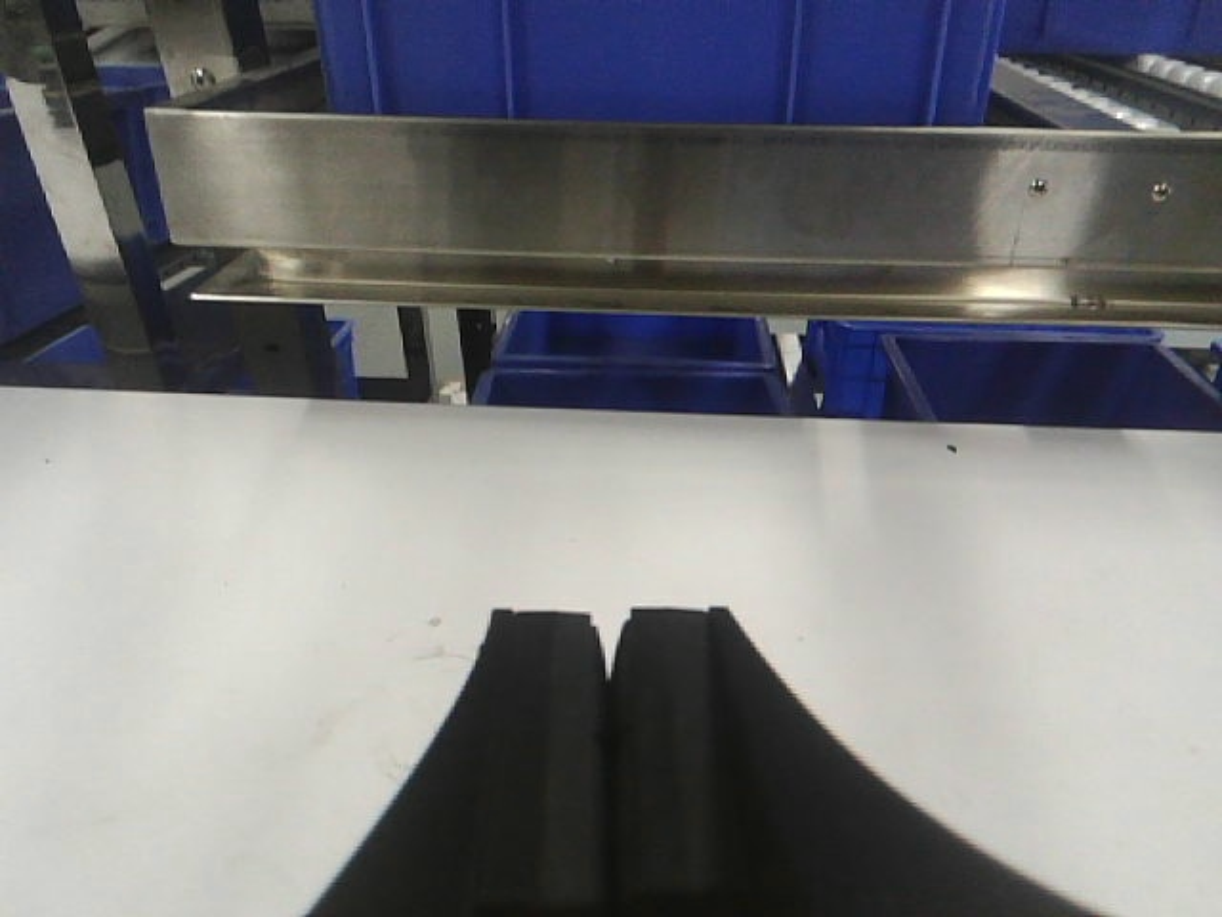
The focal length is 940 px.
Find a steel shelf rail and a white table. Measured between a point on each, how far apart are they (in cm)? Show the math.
Steel shelf rail: at (667, 190), depth ~ 47.0 cm
White table: at (230, 554), depth ~ 46.5 cm
Offset in the image plane ~ 28.0 cm
Depth offset = 47.0 - 46.5 = 0.5 cm
Total distance = sqrt(offset in the image plane**2 + depth offset**2) = sqrt(28.0**2 + 0.5**2) = 28.0 cm
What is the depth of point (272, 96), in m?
0.57
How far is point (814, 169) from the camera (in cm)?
46.0
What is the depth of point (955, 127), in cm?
44.9
